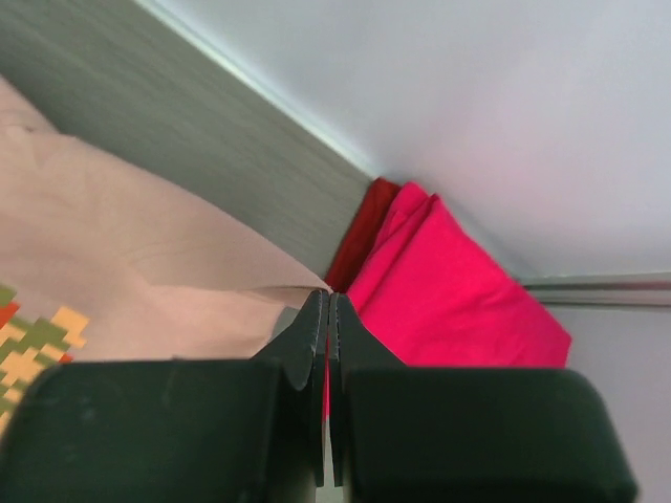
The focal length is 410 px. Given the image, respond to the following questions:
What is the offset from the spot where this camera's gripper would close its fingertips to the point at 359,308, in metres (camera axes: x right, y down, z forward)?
(0.022, 0.032, 0.207)

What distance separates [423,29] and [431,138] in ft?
0.357

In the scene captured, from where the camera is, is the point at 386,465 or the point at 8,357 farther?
the point at 8,357

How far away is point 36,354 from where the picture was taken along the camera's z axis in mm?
289

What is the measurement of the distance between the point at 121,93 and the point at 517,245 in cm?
42.5

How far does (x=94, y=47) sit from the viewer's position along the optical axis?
323 mm

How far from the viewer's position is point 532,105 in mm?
290

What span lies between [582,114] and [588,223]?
0.458 feet

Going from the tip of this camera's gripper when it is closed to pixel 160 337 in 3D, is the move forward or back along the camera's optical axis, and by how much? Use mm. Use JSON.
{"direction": "forward", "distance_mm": 175}

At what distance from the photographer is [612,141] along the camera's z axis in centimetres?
28.9

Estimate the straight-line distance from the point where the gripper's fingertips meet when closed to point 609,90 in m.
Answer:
0.237

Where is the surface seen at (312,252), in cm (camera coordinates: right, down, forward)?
(-2.3, 0.1, 39.7)

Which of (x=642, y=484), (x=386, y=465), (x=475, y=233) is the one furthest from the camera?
(x=475, y=233)

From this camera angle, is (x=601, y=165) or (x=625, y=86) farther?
(x=601, y=165)

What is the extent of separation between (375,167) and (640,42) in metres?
0.244

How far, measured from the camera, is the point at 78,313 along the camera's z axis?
303 millimetres

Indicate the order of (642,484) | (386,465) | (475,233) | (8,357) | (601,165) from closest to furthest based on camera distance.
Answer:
(386,465) → (8,357) → (601,165) → (642,484) → (475,233)

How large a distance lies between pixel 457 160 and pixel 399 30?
5.41 inches

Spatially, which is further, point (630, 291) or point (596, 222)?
point (630, 291)

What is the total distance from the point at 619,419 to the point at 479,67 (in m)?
0.349

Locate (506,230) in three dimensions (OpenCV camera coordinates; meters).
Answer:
(0.186, -0.023, 0.448)

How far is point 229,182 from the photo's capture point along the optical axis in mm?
365

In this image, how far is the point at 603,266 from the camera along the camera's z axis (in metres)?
0.433

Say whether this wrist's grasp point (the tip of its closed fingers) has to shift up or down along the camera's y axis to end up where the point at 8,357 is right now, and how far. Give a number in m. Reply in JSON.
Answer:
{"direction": "down", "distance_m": 0.056}

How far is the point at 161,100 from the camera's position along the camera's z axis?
0.344m

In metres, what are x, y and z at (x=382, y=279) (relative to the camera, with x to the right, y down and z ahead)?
(0.040, 0.025, 0.366)

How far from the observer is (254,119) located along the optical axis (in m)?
0.381
